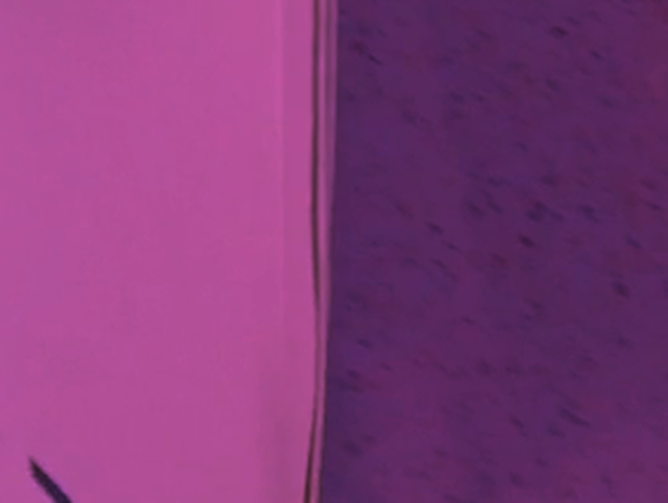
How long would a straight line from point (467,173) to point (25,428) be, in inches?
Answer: ~4.7 inches
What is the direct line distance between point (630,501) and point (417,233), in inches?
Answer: roughly 3.3 inches
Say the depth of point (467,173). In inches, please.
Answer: It's roughly 8.9 inches from the lens.
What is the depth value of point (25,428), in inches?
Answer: The camera is 8.2 inches from point (25,428).
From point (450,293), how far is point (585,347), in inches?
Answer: Roughly 1.4 inches.
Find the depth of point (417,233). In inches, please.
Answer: Estimated at 8.9 inches.
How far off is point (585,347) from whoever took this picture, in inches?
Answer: Approximately 9.0 inches.
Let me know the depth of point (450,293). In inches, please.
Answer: It's 8.9 inches away.
